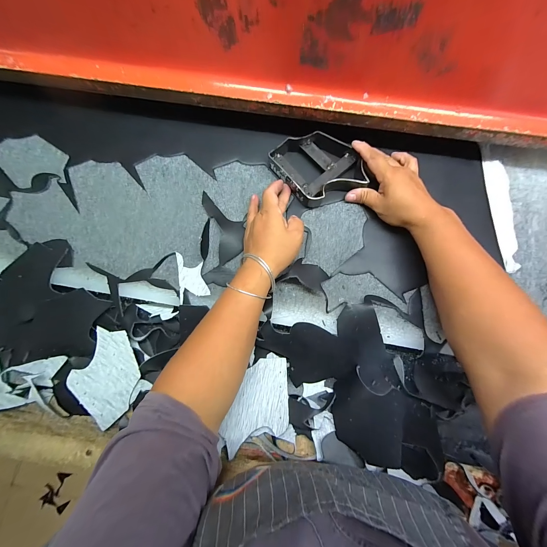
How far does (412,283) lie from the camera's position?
372 millimetres

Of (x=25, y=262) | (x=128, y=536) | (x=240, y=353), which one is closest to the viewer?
(x=128, y=536)

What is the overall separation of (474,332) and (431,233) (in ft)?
0.419

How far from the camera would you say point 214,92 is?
0.346 meters

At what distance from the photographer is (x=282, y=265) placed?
1.067 feet

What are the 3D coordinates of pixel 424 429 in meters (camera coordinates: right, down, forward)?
(0.216, 0.224, 0.349)

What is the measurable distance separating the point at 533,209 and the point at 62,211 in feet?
2.467

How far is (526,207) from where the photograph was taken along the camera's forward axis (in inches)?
15.28

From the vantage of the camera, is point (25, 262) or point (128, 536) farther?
point (25, 262)

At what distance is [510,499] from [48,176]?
2.241 feet

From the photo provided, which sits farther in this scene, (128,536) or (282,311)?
(282,311)

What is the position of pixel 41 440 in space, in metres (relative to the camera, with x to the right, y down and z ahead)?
(-0.304, 0.219, 0.319)

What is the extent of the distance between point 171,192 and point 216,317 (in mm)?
230

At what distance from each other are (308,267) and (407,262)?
0.157m

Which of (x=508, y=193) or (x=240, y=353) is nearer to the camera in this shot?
(x=240, y=353)

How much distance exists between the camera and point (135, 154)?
41.5 cm

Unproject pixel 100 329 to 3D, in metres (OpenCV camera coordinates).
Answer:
(-0.271, 0.087, 0.382)

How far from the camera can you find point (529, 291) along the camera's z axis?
36.8 cm

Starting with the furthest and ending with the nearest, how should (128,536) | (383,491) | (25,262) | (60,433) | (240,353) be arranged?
(25,262), (60,433), (240,353), (383,491), (128,536)

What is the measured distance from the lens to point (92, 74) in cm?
34.9

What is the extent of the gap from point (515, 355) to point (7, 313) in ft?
2.206

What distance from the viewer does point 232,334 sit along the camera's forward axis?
11.58 inches

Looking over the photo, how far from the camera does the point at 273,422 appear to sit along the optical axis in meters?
0.340
